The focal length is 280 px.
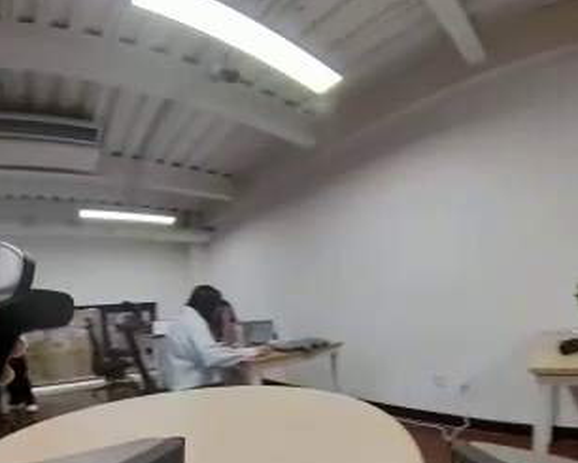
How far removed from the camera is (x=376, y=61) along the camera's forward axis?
2.375 meters

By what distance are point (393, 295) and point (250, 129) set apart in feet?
7.901

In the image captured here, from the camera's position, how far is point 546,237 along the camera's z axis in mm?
1486

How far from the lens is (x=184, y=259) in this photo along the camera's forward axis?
5713 mm

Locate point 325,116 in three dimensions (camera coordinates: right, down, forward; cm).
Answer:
(37.4, -124.4, 306.3)

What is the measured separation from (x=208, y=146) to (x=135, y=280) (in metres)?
3.036

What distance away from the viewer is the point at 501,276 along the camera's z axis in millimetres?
1679

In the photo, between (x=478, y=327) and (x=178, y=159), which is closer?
(x=478, y=327)

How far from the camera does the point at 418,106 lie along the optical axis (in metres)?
2.307

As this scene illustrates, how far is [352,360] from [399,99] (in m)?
2.490

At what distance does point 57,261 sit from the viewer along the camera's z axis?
423.4 cm

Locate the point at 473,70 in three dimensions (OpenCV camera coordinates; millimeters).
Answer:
(1361, -1319, 1912)

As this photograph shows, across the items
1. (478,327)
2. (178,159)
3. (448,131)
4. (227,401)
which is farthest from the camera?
(178,159)

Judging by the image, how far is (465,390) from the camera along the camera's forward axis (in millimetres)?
1706

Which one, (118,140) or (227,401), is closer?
(227,401)

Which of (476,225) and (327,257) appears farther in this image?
(327,257)

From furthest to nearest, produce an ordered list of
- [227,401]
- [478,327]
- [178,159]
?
[178,159]
[478,327]
[227,401]

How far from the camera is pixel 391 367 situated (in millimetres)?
2240

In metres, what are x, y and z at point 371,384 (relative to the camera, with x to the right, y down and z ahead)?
(0.782, 1.445, 2.383)

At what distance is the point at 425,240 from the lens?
2.174 meters

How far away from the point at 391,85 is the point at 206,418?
2.817 m

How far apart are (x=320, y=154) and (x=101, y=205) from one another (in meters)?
3.750

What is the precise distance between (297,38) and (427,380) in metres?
2.938
